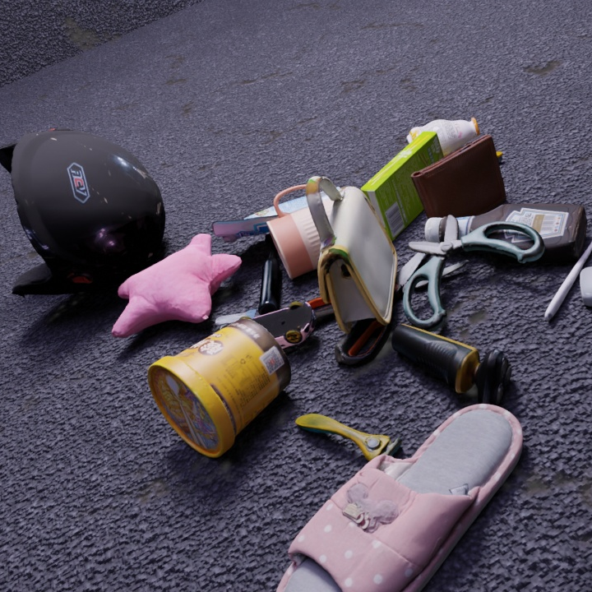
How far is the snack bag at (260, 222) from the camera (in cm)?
108.8
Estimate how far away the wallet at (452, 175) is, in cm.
99.6
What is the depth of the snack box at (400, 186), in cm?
105.5
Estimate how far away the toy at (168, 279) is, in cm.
102.6
